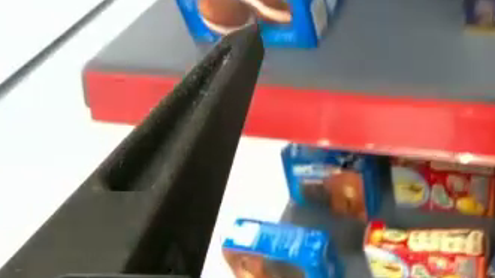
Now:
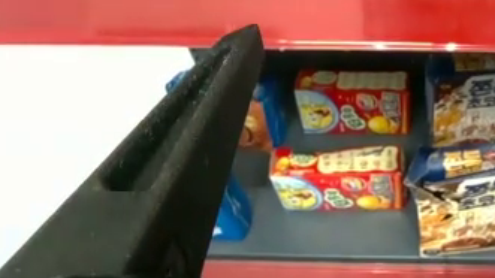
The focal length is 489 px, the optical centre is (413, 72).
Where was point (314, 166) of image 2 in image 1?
[405, 242]
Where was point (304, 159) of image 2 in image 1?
[396, 234]
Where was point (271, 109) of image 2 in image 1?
[369, 183]
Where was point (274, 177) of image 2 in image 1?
[367, 248]
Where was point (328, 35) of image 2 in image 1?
[433, 145]
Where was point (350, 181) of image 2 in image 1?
[436, 260]
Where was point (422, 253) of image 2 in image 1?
out of view
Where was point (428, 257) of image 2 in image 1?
out of view
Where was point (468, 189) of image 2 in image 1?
out of view
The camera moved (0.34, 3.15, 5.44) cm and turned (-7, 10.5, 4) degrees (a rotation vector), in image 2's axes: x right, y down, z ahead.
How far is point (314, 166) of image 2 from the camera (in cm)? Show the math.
Match in image 1: (405, 242)
Lens distortion: small
Without the rotation = (405, 242) rotated by (7, -10.5, -4) degrees = (326, 183)
Parallax in y = 183 - 166 = 17 px
Pixels from centre = 183 - 72 = 111 px
Depth = (focal length × move down - pixels from centre × move ahead) / parallax = (489 × 3.15 - 111 × 5.44) / 17 = (1540.35 - 603.84) / 17 = 936.51 / 17 = 55.1 cm
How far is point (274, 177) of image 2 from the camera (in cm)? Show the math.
Match in image 1: (367, 248)
Lens distortion: small
Without the rotation = (367, 248) rotated by (7, -10.5, -4) degrees = (288, 193)
Parallax in y = 193 - 177 = 16 px
Pixels from centre = 193 - 72 = 121 px
Depth = (focal length × move down - pixels from centre × move ahead) / parallax = (489 × 3.15 - 121 × 5.44) / 16 = (1540.35 - 658.24) / 16 = 882.11 / 16 = 55.1 cm
